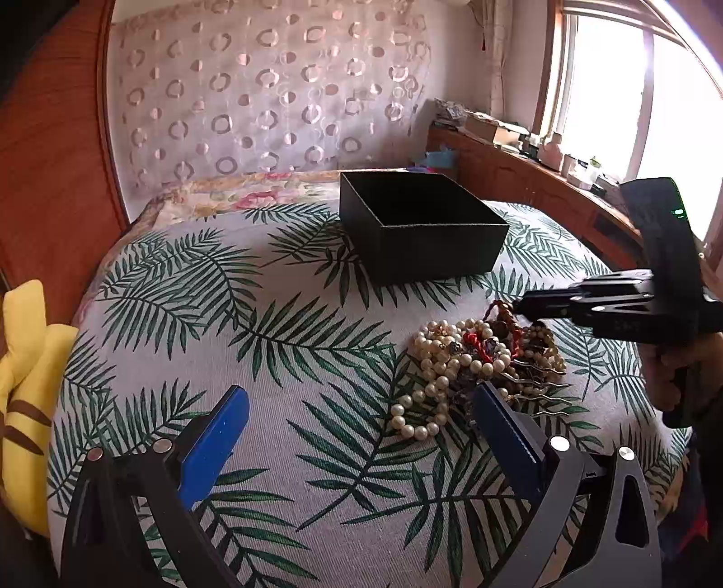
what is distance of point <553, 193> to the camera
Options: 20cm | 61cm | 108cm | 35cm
108cm
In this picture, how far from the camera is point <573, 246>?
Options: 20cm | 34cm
34cm
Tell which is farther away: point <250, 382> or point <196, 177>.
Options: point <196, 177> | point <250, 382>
point <196, 177>
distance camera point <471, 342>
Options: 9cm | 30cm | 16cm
16cm
